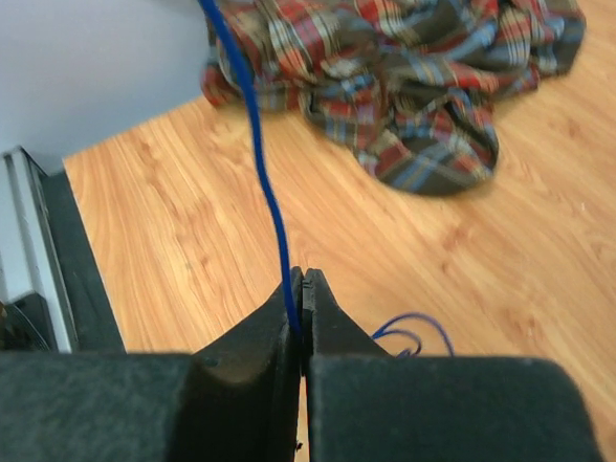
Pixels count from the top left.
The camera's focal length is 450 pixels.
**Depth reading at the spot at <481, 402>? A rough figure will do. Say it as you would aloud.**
three centimetres

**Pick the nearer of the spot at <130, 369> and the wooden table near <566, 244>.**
the spot at <130, 369>

